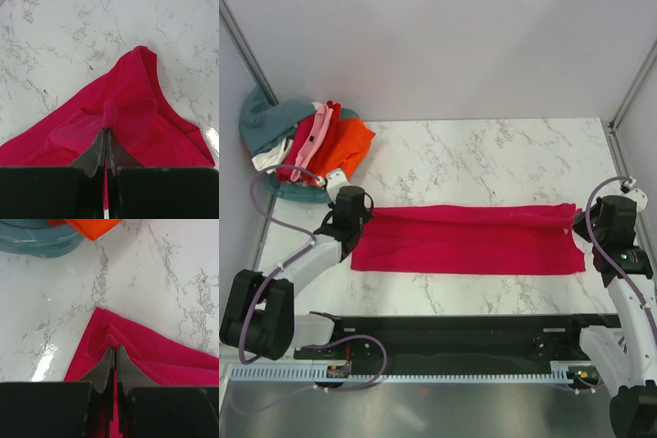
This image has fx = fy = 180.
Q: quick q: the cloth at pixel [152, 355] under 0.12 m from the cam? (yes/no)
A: No
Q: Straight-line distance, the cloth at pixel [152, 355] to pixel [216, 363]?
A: Approximately 0.096 m
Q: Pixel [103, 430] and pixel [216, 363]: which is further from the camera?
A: Pixel [216, 363]
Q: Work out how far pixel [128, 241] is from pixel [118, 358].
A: Approximately 0.200 m
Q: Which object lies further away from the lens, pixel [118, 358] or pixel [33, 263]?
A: Pixel [33, 263]
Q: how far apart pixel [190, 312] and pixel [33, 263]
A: Approximately 0.225 m
